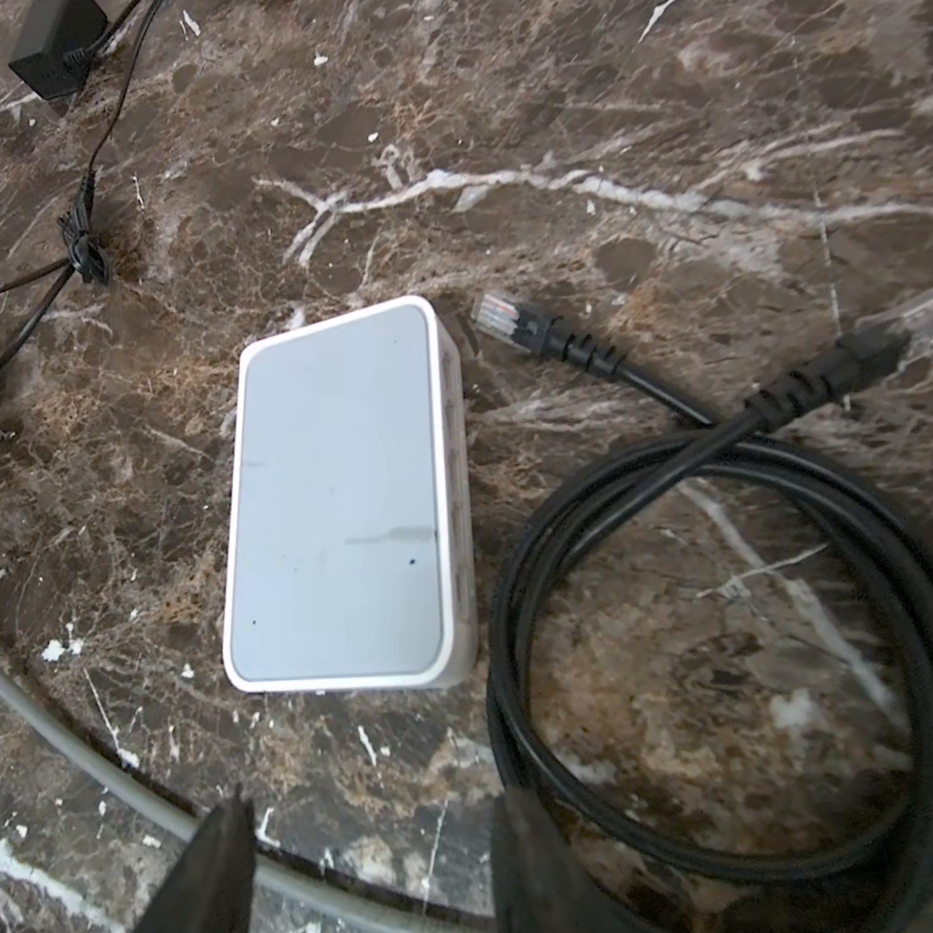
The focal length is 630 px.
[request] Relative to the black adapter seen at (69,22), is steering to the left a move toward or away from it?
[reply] toward
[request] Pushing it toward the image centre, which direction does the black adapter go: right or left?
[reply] right
